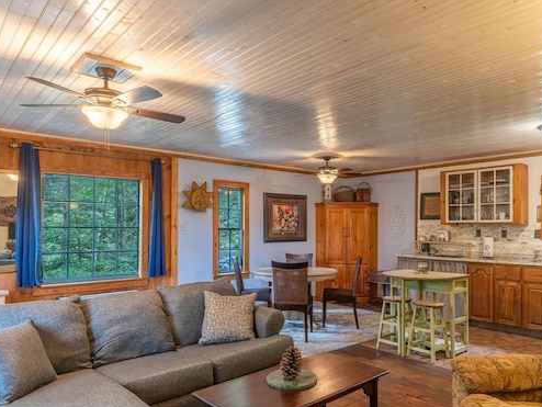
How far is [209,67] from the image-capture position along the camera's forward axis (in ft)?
9.29

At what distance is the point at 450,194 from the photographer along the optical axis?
6317 mm

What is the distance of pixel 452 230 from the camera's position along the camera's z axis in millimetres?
6437

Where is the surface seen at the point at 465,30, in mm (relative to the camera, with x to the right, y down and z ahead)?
(1088, -968, 2167)

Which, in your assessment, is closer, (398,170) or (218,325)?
(218,325)

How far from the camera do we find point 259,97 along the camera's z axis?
343 cm

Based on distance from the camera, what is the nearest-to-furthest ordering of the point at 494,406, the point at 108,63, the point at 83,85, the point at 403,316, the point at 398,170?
the point at 494,406 → the point at 108,63 → the point at 83,85 → the point at 403,316 → the point at 398,170

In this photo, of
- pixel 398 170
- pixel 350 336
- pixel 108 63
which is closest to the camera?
pixel 108 63

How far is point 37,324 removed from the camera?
111 inches

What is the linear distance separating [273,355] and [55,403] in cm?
160

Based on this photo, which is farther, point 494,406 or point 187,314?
point 187,314

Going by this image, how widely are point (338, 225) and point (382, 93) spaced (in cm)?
466

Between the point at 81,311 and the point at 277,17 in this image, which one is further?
the point at 81,311

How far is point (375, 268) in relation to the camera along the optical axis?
25.2ft

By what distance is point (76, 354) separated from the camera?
2.85 m

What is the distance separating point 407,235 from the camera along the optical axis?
7205 mm

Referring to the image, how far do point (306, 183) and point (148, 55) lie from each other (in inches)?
213

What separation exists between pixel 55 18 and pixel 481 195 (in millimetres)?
5752

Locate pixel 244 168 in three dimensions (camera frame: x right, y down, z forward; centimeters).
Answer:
(-45, -60, 690)

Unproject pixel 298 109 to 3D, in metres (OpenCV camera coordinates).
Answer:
(0.27, -0.88, 3.75)

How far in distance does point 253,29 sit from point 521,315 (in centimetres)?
502

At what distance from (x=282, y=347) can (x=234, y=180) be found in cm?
384

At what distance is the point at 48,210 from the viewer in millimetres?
5208
